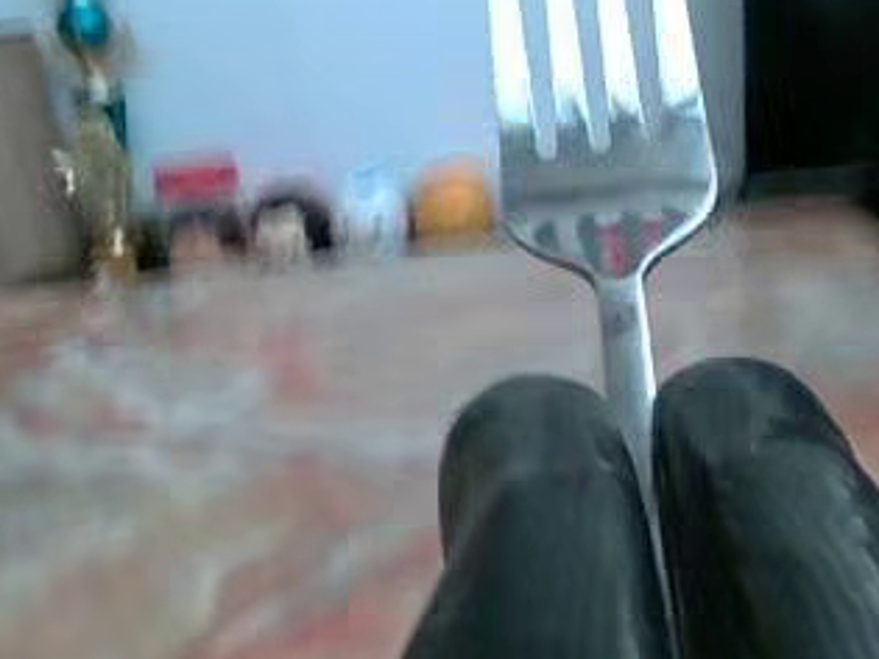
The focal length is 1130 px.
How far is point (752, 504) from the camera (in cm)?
7.6
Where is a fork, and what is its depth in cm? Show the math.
Pixel: (612, 188)
Endpoints: (504, 198), (719, 182)
Size in pixels = √((719 - 504)² + (198 - 182)²) = 216 px
Actual size ≈ 2.4 cm
Depth = focal length · actual size / size in pixels = 1130 · 2.4 / 216 = 12.6 cm
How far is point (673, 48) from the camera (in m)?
0.131
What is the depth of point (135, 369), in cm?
63.9
